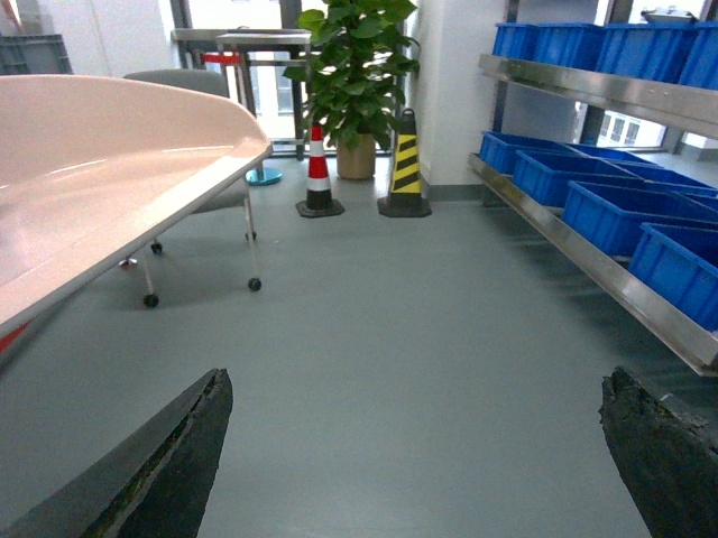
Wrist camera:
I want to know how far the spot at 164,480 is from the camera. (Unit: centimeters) ~7.1 centimeters
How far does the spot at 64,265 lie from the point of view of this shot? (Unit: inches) ~7.5 inches
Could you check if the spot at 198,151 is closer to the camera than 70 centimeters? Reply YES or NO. YES
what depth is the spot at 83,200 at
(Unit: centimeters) ~25.7 centimeters
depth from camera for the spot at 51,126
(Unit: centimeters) ~27.6 centimeters
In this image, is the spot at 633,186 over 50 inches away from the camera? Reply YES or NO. YES
